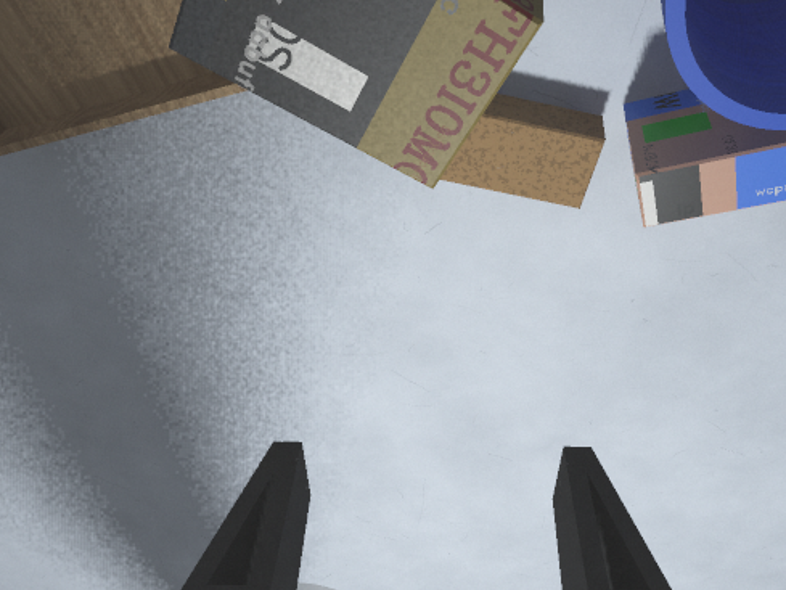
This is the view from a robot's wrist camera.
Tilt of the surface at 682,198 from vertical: 90°
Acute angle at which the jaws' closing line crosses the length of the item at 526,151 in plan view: 9°
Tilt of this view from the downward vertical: 42°
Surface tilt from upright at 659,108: 0°
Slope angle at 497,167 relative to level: 0°
